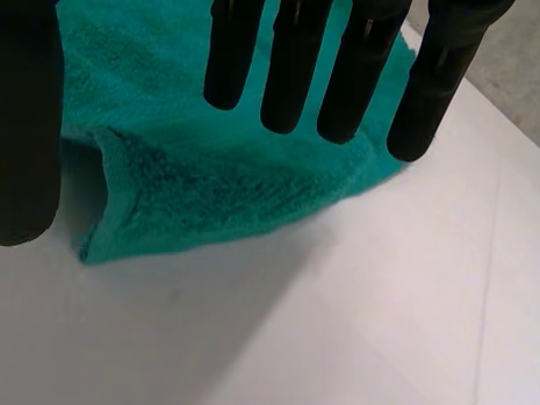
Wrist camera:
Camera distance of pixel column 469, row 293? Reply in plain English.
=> The estimated depth of pixel column 469, row 293 from the camera is 27.6 centimetres.
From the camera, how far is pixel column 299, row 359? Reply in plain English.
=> In this image, the depth of pixel column 299, row 359 is roughly 17.1 centimetres.
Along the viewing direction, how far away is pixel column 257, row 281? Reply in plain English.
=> The range from the camera to pixel column 257, row 281 is 18.2 centimetres.
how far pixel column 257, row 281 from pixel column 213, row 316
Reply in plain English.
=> distance from pixel column 257, row 281 to pixel column 213, row 316 is roughly 2.8 centimetres
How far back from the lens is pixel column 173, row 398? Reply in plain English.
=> Pixel column 173, row 398 is at a depth of 13.5 centimetres.
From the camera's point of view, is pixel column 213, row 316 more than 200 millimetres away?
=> No
